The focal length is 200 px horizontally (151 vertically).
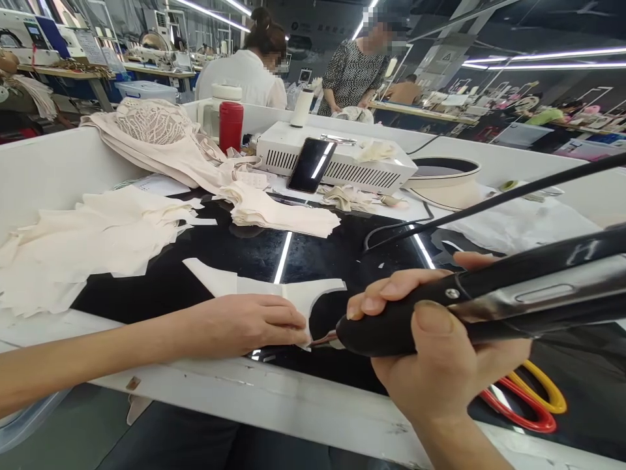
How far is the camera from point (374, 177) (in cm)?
57.2

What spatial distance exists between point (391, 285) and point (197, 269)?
23.1 centimetres

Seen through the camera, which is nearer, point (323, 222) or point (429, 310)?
point (429, 310)

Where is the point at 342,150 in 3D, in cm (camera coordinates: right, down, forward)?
(7.1, -30.5, 59.3)

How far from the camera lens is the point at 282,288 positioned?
10.94 inches

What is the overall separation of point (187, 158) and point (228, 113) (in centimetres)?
24.1

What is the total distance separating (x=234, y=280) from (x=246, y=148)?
0.571 meters

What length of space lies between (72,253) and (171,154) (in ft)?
0.928

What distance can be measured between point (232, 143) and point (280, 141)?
0.518 feet

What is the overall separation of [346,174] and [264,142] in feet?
0.766

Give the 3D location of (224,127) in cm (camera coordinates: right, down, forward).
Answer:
(-23.6, -39.0, 50.7)

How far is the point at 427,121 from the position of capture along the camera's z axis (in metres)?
3.213

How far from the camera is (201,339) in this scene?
0.160m

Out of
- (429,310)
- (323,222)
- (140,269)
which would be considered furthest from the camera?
(323,222)

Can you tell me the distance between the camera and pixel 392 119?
2.940 metres

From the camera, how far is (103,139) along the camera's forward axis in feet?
0.852

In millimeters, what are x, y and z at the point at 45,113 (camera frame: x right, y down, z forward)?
(-2008, -1257, 1039)

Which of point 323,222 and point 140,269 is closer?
point 140,269

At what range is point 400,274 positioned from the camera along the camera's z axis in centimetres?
15.8

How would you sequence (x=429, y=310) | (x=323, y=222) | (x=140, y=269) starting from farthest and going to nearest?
(x=323, y=222)
(x=140, y=269)
(x=429, y=310)

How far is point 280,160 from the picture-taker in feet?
1.767

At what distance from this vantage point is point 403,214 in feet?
1.943

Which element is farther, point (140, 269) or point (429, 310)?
point (140, 269)
